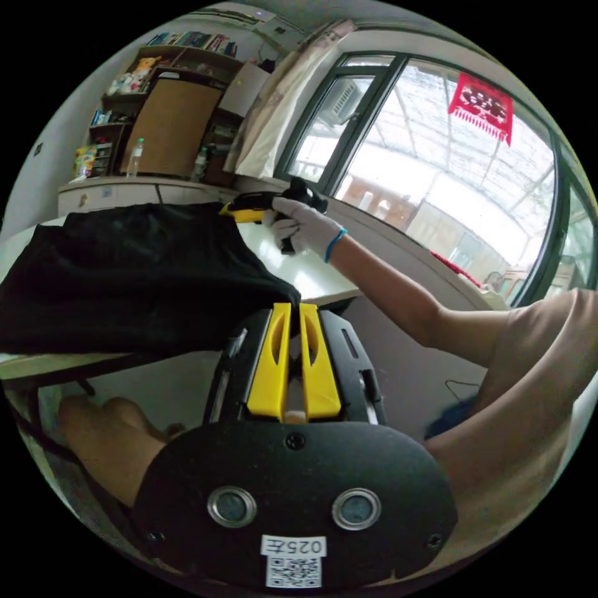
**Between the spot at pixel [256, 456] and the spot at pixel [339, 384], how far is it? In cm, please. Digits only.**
4.3

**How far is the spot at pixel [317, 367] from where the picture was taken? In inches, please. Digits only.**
3.0

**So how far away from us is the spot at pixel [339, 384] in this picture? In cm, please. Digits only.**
6.9

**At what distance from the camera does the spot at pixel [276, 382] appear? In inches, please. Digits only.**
2.7

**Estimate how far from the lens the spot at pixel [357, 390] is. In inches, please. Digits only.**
2.6

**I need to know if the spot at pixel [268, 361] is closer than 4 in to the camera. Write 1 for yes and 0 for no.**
1

